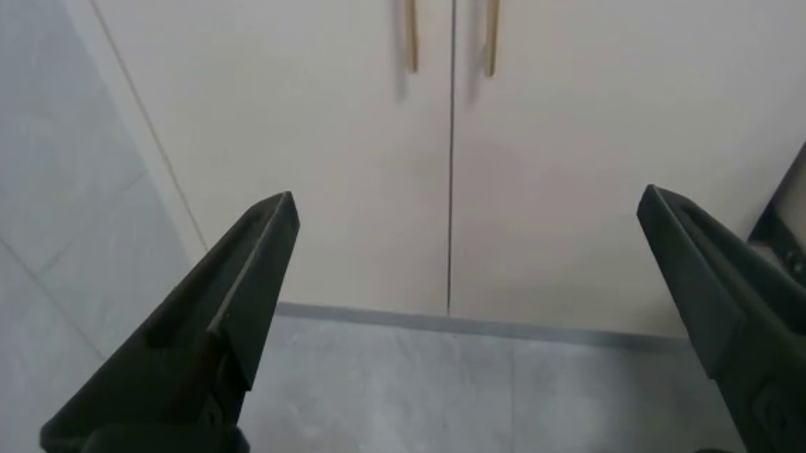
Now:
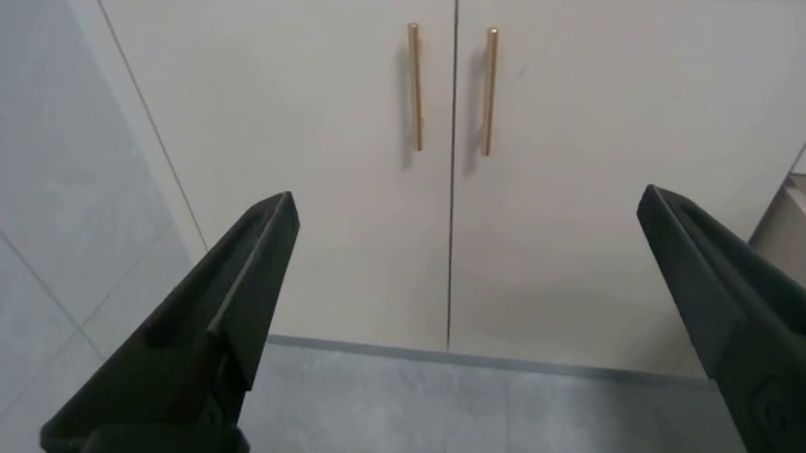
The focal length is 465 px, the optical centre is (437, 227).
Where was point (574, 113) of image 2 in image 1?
[589, 29]
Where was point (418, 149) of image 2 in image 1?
[414, 72]
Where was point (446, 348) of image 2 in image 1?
[447, 313]
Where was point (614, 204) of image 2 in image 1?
[631, 141]
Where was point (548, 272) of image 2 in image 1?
[558, 223]
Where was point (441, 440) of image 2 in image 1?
[441, 412]
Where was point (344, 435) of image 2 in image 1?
[338, 407]
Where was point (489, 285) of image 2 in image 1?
[493, 239]
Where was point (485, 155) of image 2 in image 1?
[489, 76]
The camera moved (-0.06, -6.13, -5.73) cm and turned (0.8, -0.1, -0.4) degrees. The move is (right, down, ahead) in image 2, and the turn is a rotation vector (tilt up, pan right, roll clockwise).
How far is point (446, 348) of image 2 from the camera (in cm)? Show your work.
Match in image 1: (447, 313)
Lens distortion: small
Corrected for the turn = (447, 313) rotated by (-0.8, 0.1, 0.4) degrees = (447, 320)
Disparity in y = 320 - 348 = -28 px
Pixels from centre = 320 - 227 = 93 px
Depth = (focal length * move down - pixels from centre * move ahead) / disparity = (465 * (-6.13) - 93 * (-5.73)) / (-28) = (-2850.45 - (-532.89)) / (-28) = -2317.56 / (-28) = 82.8 cm
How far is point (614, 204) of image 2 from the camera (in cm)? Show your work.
Match in image 1: (631, 141)
Lens distortion: small
Corrected for the turn = (631, 141) rotated by (-0.8, 0.1, 0.4) degrees = (632, 149)
Disparity in y = 149 - 204 = -55 px
Pixels from centre = 149 - 227 = -78 px
Depth = (focal length * move down - pixels from centre * move ahead) / disparity = (465 * (-6.13) - (-78) * (-5.73)) / (-55) = (-2850.45 - 446.94) / (-55) = -3297.39 / (-55) = 60.0 cm
